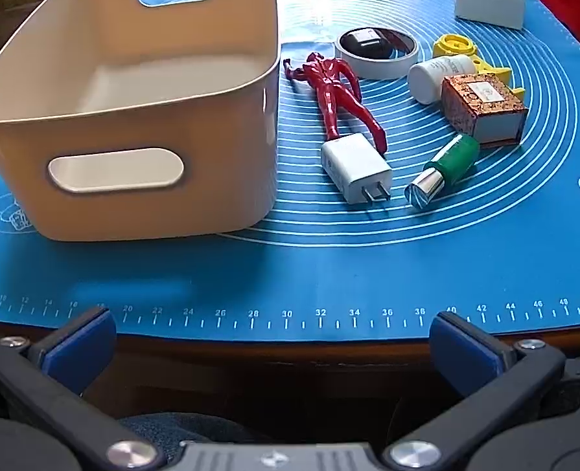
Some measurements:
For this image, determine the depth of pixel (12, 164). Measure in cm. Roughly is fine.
25 centimeters
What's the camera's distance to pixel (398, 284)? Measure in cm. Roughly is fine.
29 centimeters
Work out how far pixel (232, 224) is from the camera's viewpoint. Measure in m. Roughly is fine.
0.31 meters
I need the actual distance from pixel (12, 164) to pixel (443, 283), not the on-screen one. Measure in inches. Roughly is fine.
11 inches
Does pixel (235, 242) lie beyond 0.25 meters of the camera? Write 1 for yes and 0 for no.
1
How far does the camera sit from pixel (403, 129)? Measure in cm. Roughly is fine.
39 centimeters
